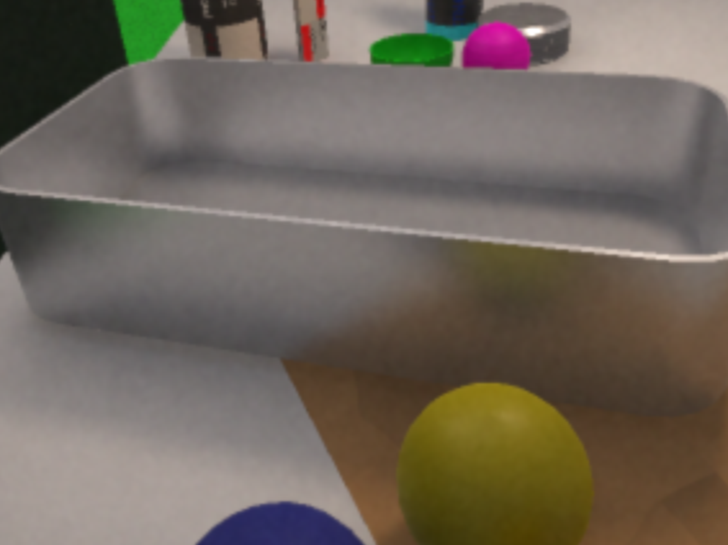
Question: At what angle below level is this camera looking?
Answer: 36 degrees

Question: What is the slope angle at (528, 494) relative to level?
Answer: 47 degrees

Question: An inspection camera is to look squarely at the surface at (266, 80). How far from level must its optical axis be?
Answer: 0 degrees

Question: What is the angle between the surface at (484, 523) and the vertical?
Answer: 29 degrees

